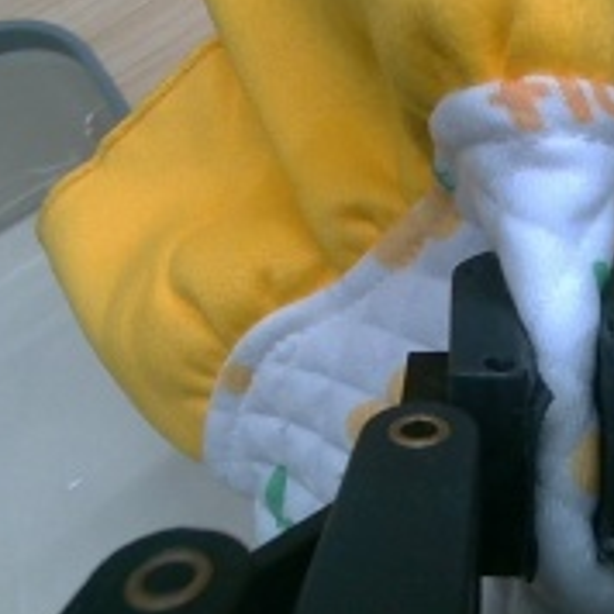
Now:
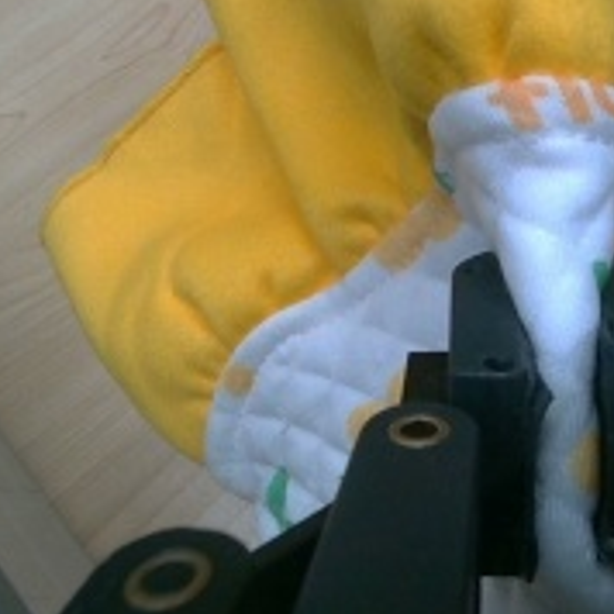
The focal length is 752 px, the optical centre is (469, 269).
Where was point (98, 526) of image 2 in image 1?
hidden
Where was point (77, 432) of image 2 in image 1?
hidden
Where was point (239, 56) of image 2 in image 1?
moved
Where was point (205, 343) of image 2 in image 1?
moved
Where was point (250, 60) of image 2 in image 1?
moved
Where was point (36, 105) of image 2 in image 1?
hidden
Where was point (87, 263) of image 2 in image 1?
moved
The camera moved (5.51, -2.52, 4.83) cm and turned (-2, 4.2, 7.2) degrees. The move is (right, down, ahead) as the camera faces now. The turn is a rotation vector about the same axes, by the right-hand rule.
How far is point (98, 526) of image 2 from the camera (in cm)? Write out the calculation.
In image 1: hidden, so can't triangulate
Estimated depth ≈ 24.4 cm
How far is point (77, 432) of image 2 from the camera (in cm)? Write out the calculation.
In image 1: hidden, so can't triangulate
Estimated depth ≈ 25.5 cm
